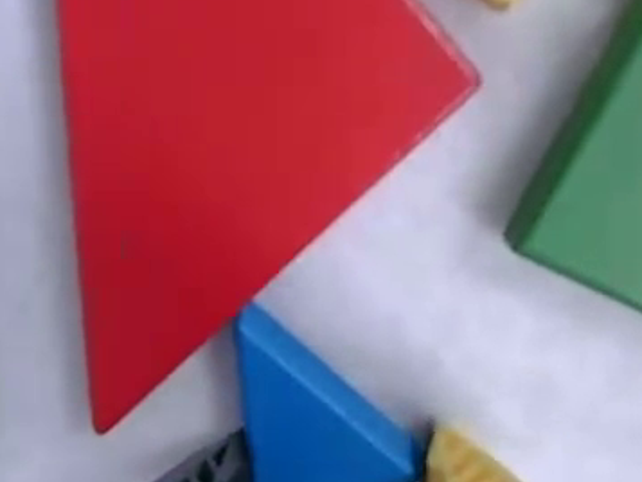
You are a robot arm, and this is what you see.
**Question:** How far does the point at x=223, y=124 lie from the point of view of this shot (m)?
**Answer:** 0.098 metres

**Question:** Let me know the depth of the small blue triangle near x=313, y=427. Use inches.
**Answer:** 4.3 inches

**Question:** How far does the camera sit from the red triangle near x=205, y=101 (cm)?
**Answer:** 9.7 centimetres

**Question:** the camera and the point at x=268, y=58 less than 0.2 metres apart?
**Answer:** yes

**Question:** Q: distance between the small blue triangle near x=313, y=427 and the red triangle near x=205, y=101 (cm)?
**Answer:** 4.5 centimetres

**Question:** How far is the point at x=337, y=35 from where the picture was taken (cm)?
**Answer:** 9.5 centimetres

